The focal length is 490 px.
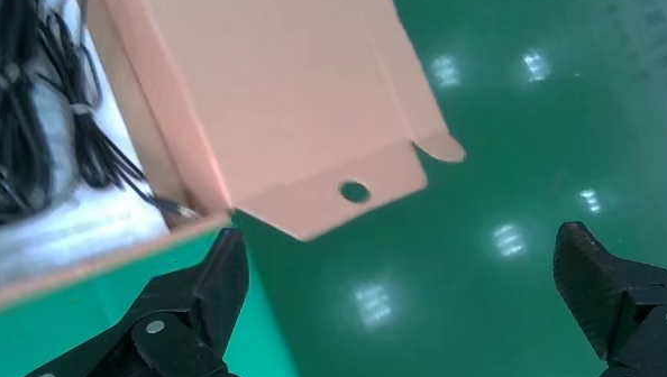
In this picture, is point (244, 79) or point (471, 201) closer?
point (244, 79)

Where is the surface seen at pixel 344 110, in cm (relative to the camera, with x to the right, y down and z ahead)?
(1.0, -6.6, 42.3)

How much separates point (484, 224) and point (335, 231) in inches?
8.81

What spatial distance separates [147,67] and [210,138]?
0.249ft

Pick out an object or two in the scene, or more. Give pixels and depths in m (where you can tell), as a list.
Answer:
- white printed sheet [25, 236]: 0.316 m
- glossy green floor [564, 108]
- data cable [7, 108]
- box [60, 277]: 0.312 m

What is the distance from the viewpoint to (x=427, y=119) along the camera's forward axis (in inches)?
18.71

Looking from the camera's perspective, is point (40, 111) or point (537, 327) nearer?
point (40, 111)

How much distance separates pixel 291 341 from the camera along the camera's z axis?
39.2 cm

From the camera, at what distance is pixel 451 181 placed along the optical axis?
569mm

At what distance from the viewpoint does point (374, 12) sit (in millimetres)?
479

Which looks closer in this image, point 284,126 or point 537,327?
point 284,126

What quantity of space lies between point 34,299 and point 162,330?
25.7cm

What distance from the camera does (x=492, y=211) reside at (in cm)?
59.8

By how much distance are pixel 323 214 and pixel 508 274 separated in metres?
0.301

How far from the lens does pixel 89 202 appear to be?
0.343 metres

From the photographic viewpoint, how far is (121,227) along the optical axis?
1.144 ft

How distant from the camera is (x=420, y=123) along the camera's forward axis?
0.469 metres

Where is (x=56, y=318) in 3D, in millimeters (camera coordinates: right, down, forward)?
(-171, 81, 312)
